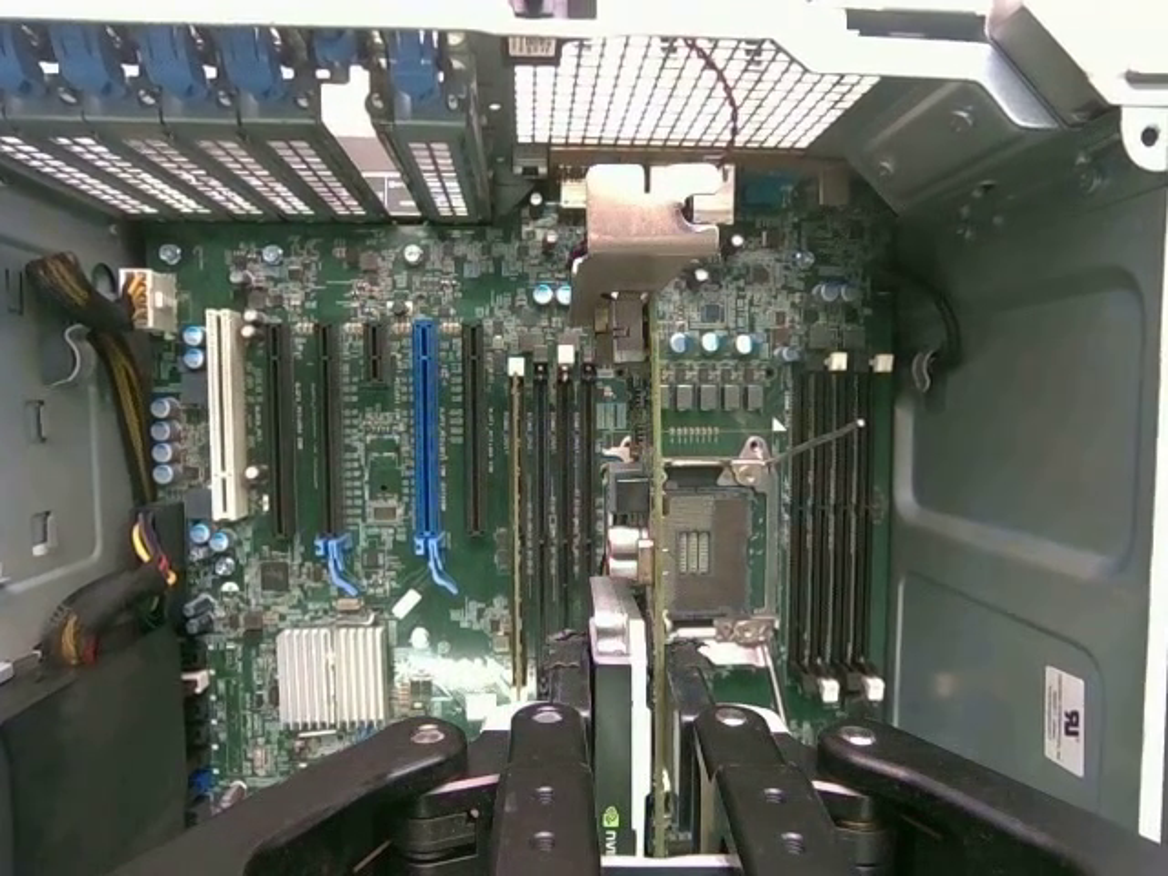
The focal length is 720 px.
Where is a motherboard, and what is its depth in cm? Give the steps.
Pixel: (395, 448)
Edges: (187, 507), (889, 464)
Size in pixels = sqrt((889 - 187)^2 + (507 - 464)^2) = 703 px
Actual size ≈ 30.8 cm
Distance from the camera = focal length * actual size / size in pixels = 720 * 30.8 / 703 = 31.5 cm
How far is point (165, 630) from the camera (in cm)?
27.6
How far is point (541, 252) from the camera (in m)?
0.309
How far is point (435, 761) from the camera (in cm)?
9.6
